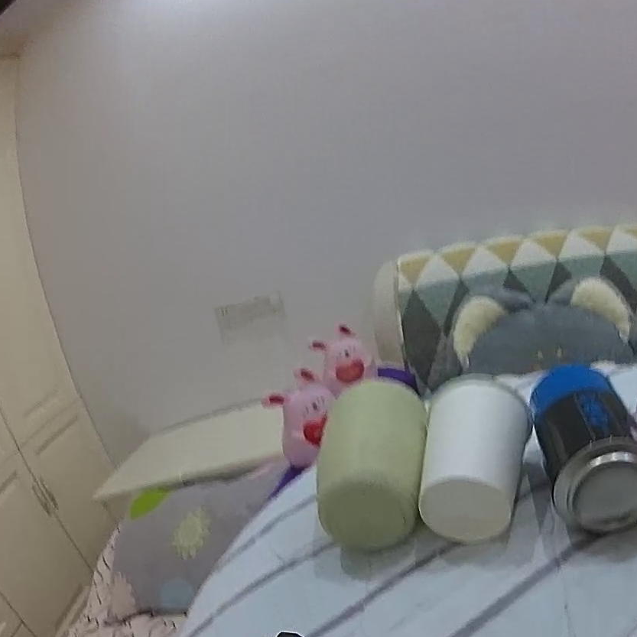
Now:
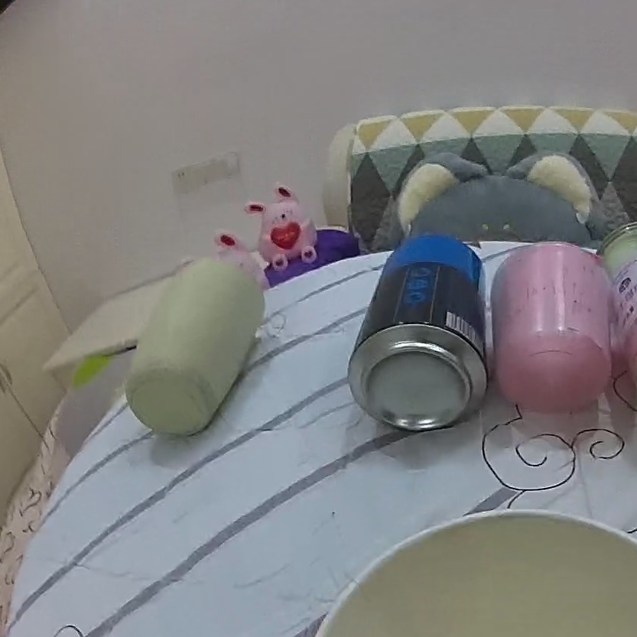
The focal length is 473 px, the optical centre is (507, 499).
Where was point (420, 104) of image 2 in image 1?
[453, 238]
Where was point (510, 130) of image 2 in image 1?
[543, 258]
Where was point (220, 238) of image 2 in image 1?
[300, 373]
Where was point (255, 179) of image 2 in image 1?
[298, 317]
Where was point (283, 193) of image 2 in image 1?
[343, 330]
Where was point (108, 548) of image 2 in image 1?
out of view
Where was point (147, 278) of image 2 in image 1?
[193, 415]
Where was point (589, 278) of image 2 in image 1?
out of view
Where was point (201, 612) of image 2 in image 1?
out of view
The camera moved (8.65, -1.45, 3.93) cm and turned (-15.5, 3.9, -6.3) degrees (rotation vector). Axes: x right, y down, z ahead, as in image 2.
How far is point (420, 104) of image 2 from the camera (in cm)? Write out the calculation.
Same point in image 1: (453, 238)
Lens distortion: too large to triangulate
Depth by eye: about 79.0 cm
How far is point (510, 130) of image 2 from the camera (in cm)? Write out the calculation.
Same point in image 1: (543, 258)
Lens distortion: too large to triangulate
Depth by eye: about 74.2 cm
